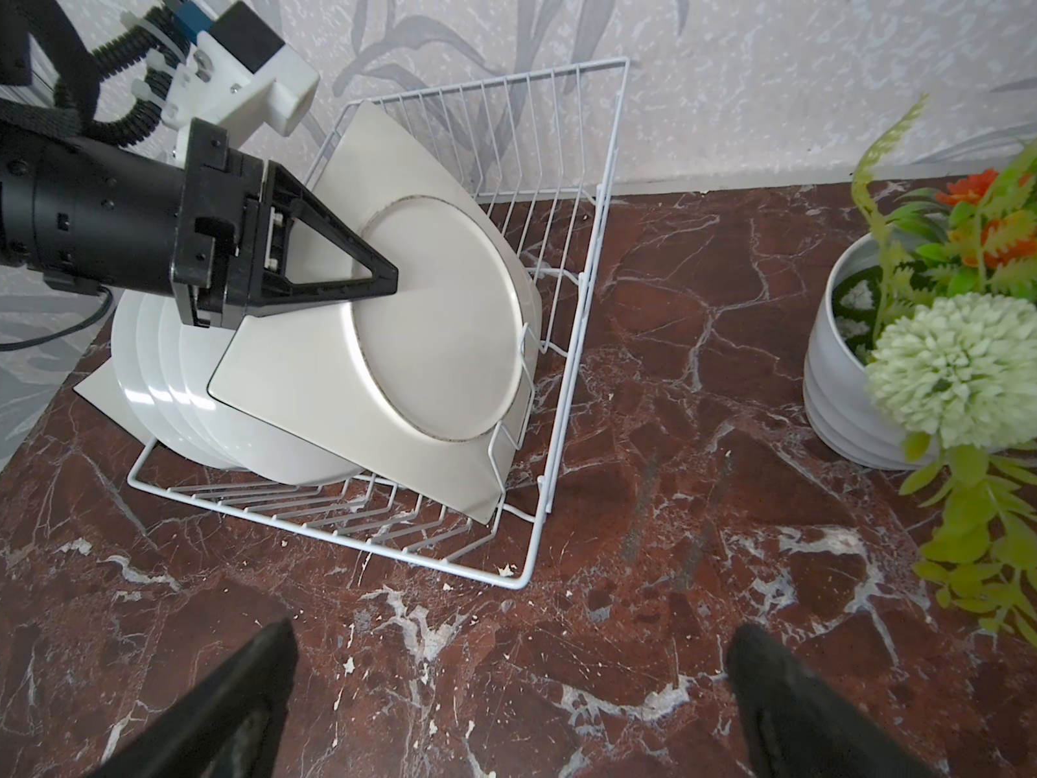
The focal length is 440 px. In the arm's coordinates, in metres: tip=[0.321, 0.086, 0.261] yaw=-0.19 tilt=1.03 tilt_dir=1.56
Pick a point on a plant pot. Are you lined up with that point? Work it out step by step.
Plant pot: pixel (847, 423)
Going straight down, the gripper lands at: (601, 660)
Gap right in the image ≈ 0.171 m
Gap up in the image ≈ 0.118 m
Image right, in the arm's axes = (cos(yaw), sin(yaw)) = (cos(-0.19), sin(-0.19)) = (0.982, -0.189)
Image up, in the arm's axes = (-sin(yaw), cos(yaw)) = (0.189, 0.982)
Move = gap right * image right + gap up * image up = 0.171 * (0.982, -0.189) + 0.118 * (0.189, 0.982) = (0.190, 0.084) m
Goal = tip + move = (0.321, 0.086) + (0.190, 0.084) = (0.511, 0.170) m
Length of the move = sqrt(0.190^2 + 0.084^2) = 0.208 m
Lined up (within 0.02 m)? 0.208 >= 0.02, so no
